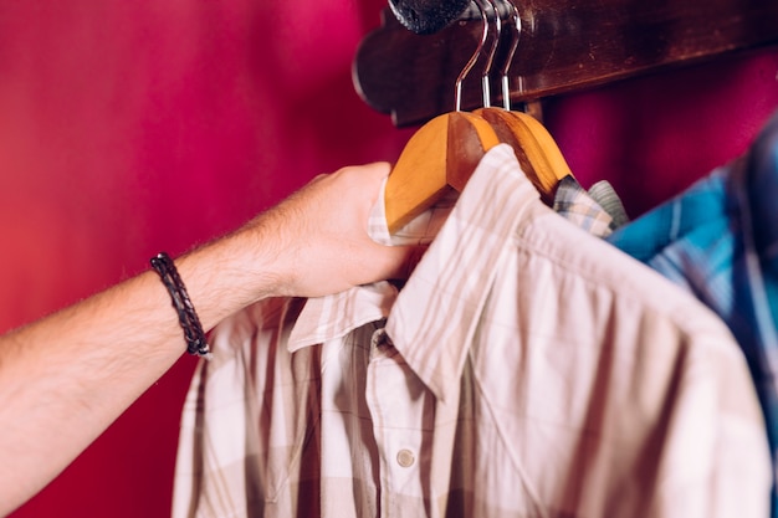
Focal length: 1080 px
- the braided leather bracelet near (182, 306) distance from lens (metres): 0.750
- the shirt collar near (435, 276) z distance from camera (metres): 0.685
- distance between the shirt collar near (435, 276) and the braided leather bracelet near (182, 306) (metres): 0.186
- depth of the orange wooden hanger near (435, 164) (metres): 0.712
